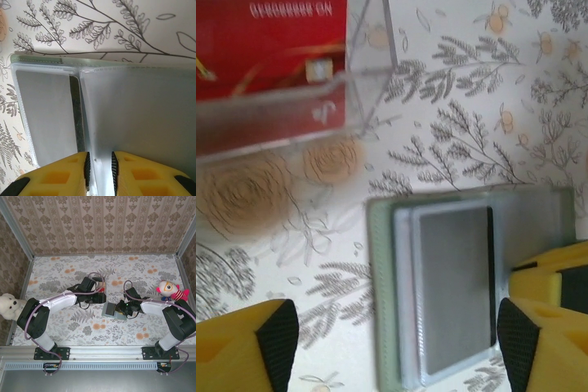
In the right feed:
Question: the depth at the red card @ (x=225, y=41)?
Answer: approx. 101 millimetres

Question: Do I correct left or right to get aligned with the red card @ (x=225, y=41)?
Answer: left

